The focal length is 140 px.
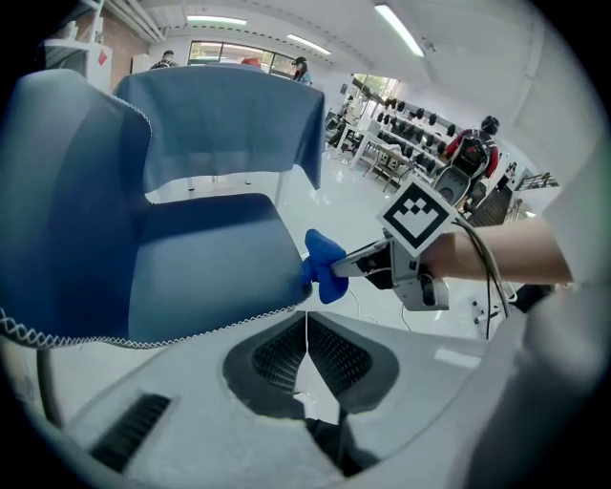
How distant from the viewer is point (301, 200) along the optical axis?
130.3 cm

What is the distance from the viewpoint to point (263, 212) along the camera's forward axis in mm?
411

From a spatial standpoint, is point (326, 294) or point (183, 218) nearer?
point (326, 294)

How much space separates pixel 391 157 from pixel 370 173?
0.767 metres

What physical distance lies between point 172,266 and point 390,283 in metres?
0.399

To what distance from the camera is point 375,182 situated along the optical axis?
2.422 metres

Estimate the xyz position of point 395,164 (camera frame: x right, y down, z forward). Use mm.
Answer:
(1675, -1453, 2237)

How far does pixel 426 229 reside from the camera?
125 millimetres

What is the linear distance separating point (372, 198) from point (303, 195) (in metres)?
1.091

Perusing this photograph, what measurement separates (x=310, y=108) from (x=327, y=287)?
0.545m

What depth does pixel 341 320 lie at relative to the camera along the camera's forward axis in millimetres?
88

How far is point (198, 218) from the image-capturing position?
324 mm

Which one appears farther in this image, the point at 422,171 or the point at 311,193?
the point at 422,171

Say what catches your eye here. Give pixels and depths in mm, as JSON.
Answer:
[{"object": "bright blue cloth", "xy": [324, 266], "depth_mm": 249}]

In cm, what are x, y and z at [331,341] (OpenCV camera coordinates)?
(1.6, 6.0, 7.7)

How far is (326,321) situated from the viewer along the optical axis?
0.088 metres

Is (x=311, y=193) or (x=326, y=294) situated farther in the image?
(x=311, y=193)

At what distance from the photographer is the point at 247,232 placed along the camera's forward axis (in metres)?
0.344
